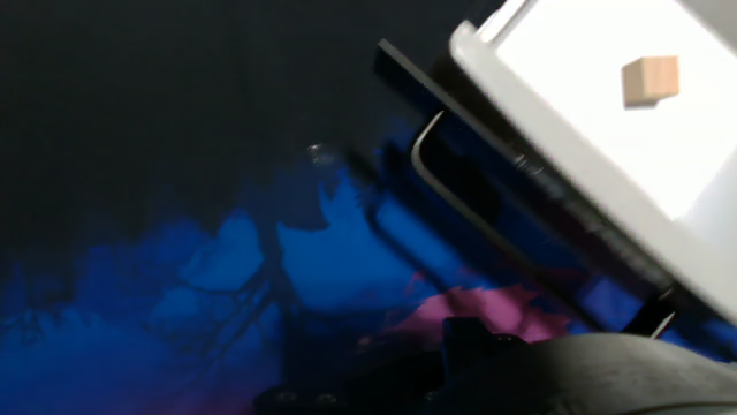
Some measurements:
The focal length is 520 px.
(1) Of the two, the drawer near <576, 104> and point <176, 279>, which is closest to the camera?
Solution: The drawer near <576, 104>.
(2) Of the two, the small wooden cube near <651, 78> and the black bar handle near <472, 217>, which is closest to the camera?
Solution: The black bar handle.
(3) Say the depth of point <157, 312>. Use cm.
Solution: 34.5 cm.
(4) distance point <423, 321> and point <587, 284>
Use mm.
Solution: 124 mm.
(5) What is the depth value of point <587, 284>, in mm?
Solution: 381 mm.
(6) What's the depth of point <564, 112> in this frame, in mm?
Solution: 275 mm.
